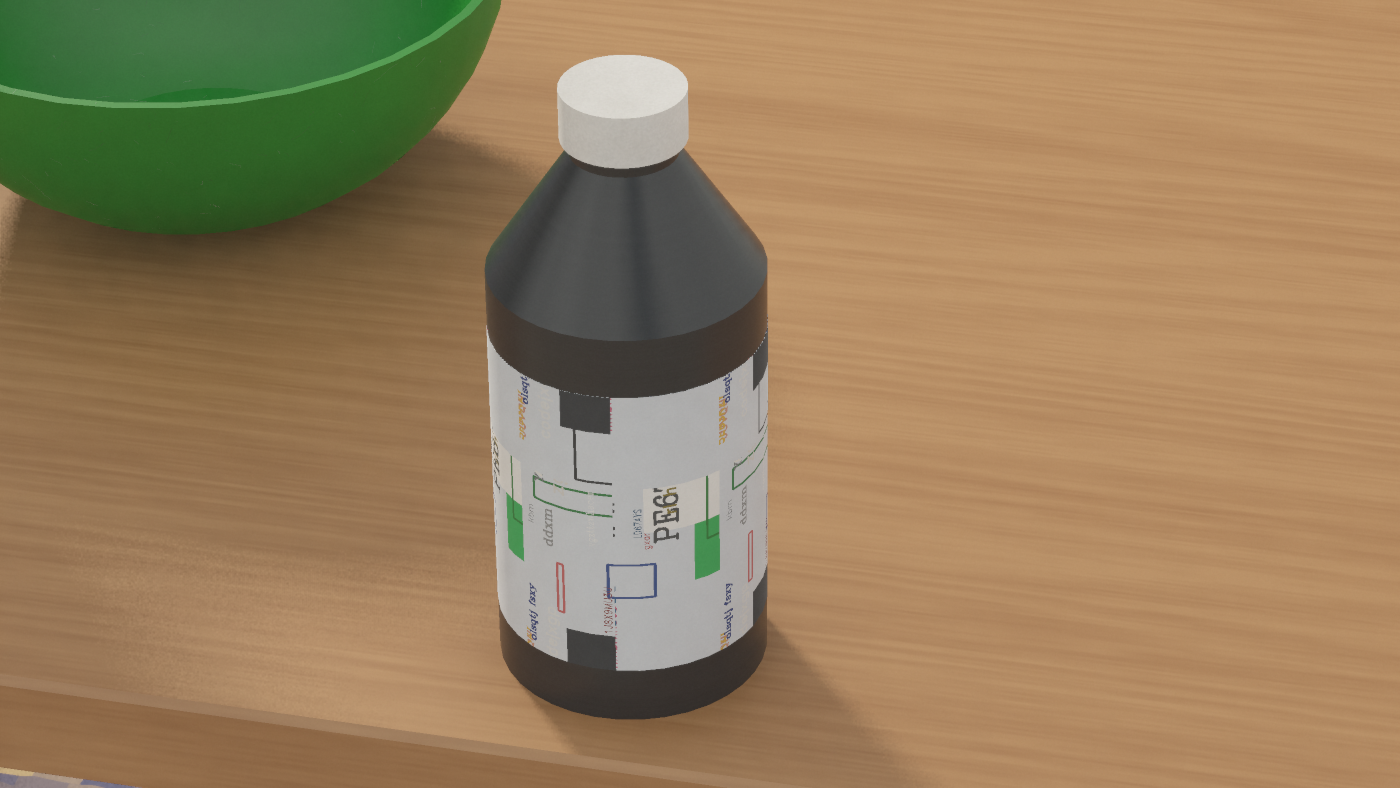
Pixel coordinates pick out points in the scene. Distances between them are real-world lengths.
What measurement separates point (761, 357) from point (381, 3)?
327 mm

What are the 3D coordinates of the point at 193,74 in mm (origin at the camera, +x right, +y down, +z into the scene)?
(-155, -98, 1258)

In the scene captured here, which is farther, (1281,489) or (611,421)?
(1281,489)

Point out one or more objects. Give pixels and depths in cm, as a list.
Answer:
- bottle [629, 412]: 94.9 cm

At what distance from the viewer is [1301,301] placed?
1.16 metres

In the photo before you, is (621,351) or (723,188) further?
(723,188)

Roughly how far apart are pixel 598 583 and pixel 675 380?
6.0 centimetres

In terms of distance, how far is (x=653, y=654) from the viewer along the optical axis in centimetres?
98.8

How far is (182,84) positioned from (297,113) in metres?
0.14

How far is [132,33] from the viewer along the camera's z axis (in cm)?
126.3

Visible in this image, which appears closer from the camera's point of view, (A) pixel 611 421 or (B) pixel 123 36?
(A) pixel 611 421

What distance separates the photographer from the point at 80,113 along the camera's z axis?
43.81 inches

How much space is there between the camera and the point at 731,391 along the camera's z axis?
958 millimetres

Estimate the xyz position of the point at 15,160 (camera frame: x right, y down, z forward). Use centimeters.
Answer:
(-19.0, -6.5, 113.7)

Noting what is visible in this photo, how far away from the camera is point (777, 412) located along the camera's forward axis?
1110mm

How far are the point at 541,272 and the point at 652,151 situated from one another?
0.128 feet

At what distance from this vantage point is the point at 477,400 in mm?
1116

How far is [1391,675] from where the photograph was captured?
1.01 m
